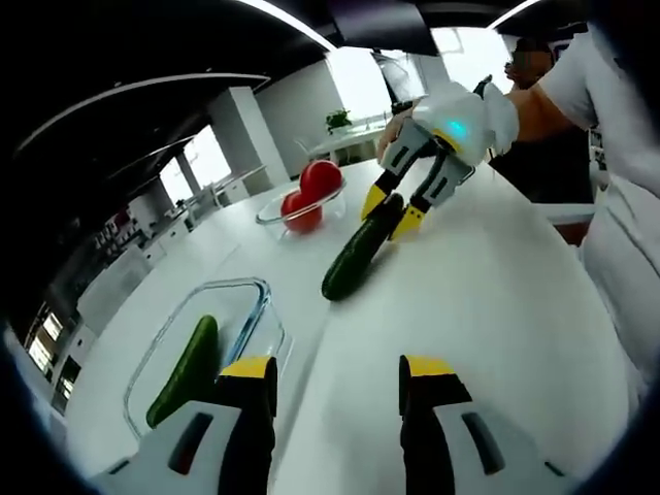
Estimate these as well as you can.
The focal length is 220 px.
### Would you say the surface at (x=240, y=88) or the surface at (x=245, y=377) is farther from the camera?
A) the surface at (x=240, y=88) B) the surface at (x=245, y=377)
A

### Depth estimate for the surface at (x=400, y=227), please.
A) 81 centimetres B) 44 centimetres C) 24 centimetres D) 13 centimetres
C

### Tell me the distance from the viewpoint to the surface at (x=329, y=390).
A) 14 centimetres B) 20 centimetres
A

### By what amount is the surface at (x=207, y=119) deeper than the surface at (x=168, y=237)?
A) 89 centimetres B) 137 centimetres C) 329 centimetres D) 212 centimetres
D

